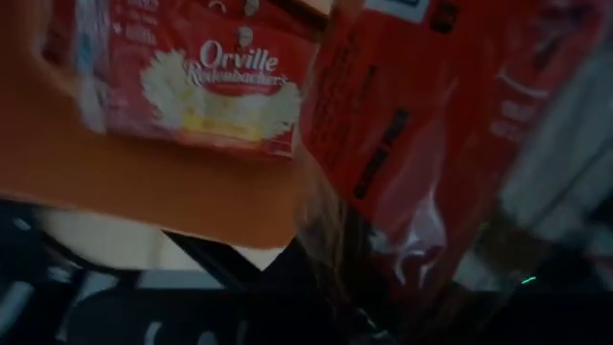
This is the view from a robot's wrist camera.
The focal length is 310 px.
<question>The spot at pixel [184, 134] is it farther from camera than the spot at pixel [26, 278]?
[A] No [B] Yes</question>
<answer>A</answer>
<question>How far away does the spot at pixel [41, 211] sit from the point where this was shot?
[A] 2.396 m [B] 0.635 m [C] 0.327 m [D] 1.234 m</question>
<answer>C</answer>
<question>How far does the spot at pixel [306, 28] sit from the spot at pixel [184, 134]?
[A] 0.203 m [B] 0.129 m</question>
<answer>B</answer>
<question>Distance of the spot at pixel [170, 220] from the lens?
[A] 0.222 m [B] 0.140 m</question>
<answer>A</answer>
<question>Estimate the camera's range to the spot at pixel [278, 267].
[A] 0.134 m [B] 0.066 m</question>
<answer>B</answer>
<question>how far between the spot at pixel [278, 267] and the spot at pixel [303, 15]
[A] 0.353 m [B] 0.218 m</question>
<answer>B</answer>
